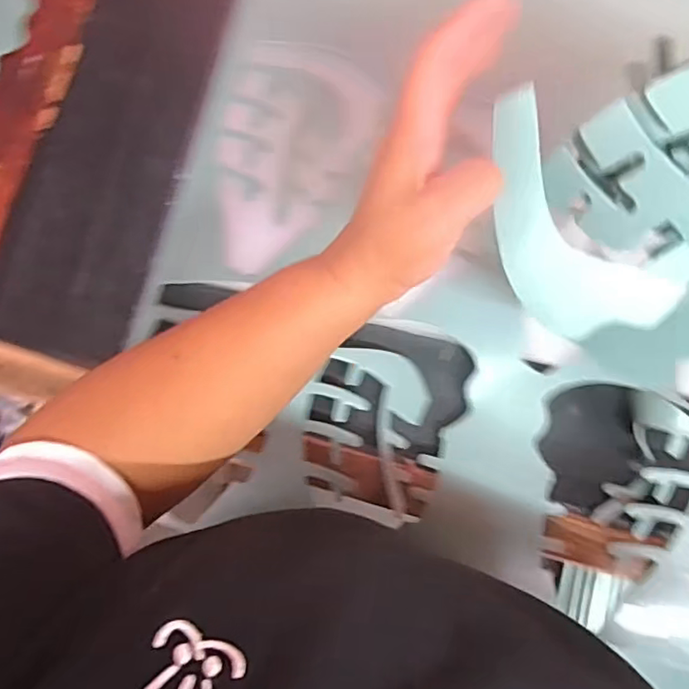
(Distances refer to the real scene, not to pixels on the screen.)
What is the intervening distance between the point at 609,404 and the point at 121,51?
19.28 inches

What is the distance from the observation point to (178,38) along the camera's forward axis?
0.49 metres

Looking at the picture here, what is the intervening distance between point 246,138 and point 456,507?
325 mm

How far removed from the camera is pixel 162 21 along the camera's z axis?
19.61 inches

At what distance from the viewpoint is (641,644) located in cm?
46.1

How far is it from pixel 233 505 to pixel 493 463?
0.20 meters

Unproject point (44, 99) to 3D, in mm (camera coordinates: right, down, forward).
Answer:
(-244, -198, 482)

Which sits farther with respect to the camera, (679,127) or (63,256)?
(63,256)

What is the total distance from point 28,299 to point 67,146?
0.424 ft

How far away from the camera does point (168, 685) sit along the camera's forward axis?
0.17 meters

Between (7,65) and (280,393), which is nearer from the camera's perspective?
(280,393)

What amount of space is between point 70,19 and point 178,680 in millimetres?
524

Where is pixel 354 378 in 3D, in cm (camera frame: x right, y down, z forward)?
(0.7, 2.6, 44.8)

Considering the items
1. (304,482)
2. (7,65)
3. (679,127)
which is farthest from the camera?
(7,65)

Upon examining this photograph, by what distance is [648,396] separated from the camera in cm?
45.3

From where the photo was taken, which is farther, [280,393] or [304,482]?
[304,482]

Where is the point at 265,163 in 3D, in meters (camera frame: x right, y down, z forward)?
(-0.062, -0.140, 0.463)

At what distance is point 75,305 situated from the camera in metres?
0.45

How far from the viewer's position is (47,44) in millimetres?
489

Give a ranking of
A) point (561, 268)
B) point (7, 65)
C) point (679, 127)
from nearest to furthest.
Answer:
1. point (679, 127)
2. point (561, 268)
3. point (7, 65)

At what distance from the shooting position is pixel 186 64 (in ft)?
1.61

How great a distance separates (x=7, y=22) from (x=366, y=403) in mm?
425

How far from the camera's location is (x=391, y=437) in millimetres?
449
